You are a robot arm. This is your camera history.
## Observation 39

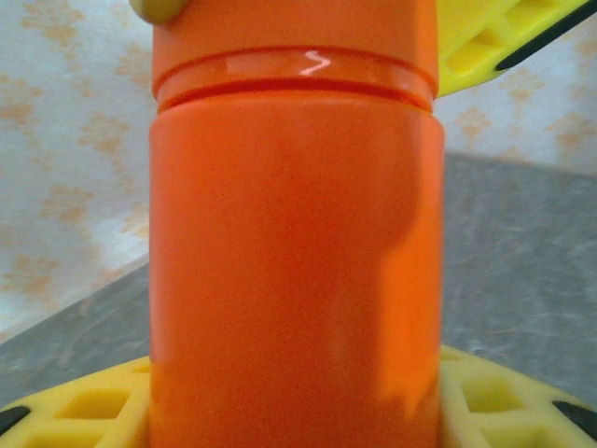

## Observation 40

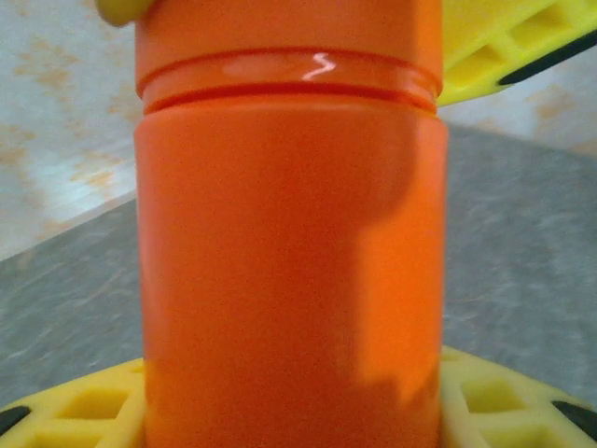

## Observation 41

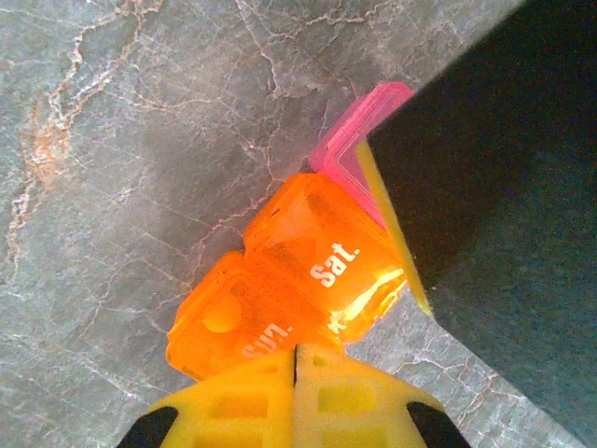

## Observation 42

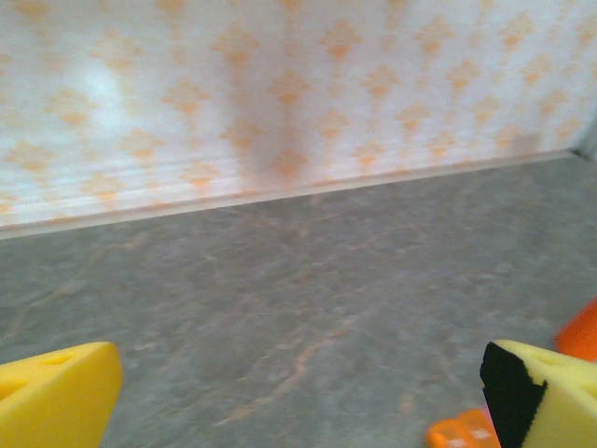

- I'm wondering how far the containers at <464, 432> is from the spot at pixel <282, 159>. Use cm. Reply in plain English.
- As the crow flies, the spot at pixel <282, 159> to the containers at <464, 432> is 43.4 centimeters.
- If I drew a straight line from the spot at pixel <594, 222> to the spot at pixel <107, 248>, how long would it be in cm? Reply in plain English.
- Measured point to point, the spot at pixel <594, 222> and the spot at pixel <107, 248> are 73.8 centimeters apart.
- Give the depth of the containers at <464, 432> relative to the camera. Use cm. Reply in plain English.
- In camera coordinates, the containers at <464, 432> has a depth of 32.5 centimeters.
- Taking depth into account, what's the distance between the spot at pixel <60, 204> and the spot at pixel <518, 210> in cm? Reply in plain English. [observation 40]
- The segment joining the spot at pixel <60, 204> and the spot at pixel <518, 210> has a length of 51.8 centimeters.
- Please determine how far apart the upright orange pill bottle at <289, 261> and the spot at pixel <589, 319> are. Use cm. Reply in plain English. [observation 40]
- The estimated distance from the spot at pixel <589, 319> to the upright orange pill bottle at <289, 261> is 31.3 centimeters.
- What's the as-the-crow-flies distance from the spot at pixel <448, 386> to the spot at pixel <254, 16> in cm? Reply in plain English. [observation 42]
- The straight-line distance between the spot at pixel <448, 386> and the spot at pixel <254, 16> is 48.0 centimeters.
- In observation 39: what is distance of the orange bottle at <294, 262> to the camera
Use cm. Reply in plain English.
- Seen from the camera, the orange bottle at <294, 262> lies at a depth of 5.0 centimeters.
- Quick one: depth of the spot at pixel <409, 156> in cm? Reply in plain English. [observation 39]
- The spot at pixel <409, 156> lies at roughly 5.3 centimeters from the camera.
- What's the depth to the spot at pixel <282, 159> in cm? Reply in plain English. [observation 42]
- The spot at pixel <282, 159> lies at roughly 59.8 centimeters from the camera.
